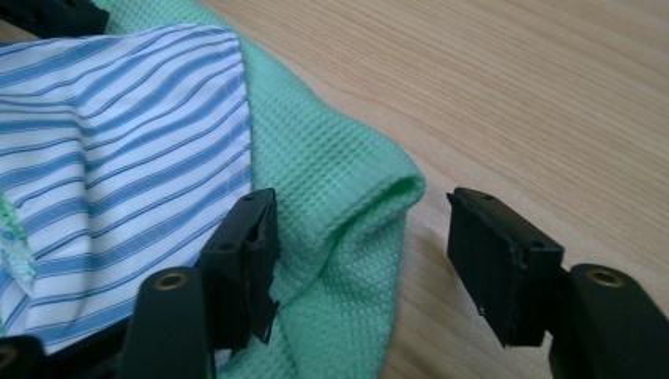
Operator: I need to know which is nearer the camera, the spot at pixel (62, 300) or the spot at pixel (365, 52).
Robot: The spot at pixel (62, 300).
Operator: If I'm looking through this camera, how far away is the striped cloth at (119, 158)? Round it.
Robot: Approximately 4 in.
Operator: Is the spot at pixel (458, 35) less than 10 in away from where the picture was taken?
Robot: Yes.
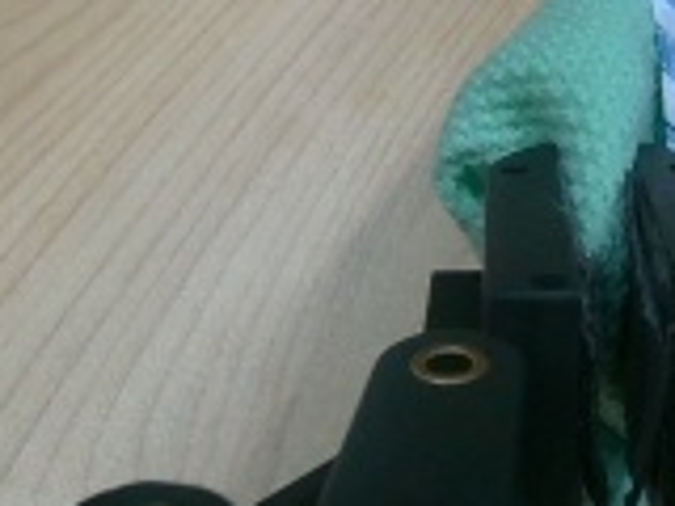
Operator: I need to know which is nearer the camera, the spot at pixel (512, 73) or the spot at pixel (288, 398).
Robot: The spot at pixel (512, 73).
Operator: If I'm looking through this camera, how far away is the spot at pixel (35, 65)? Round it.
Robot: Approximately 7 in.
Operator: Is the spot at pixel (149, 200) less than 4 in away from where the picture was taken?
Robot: No.
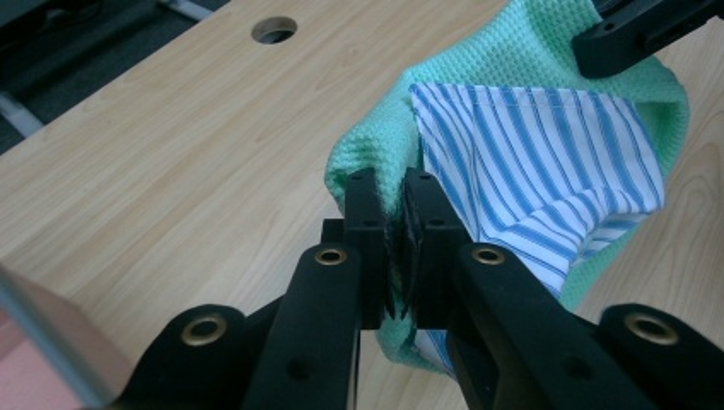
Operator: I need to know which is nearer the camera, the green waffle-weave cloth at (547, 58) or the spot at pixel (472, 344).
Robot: The spot at pixel (472, 344).
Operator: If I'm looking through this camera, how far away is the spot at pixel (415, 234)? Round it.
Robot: Approximately 3 in.
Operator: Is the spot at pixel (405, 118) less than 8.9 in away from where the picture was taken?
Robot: Yes.
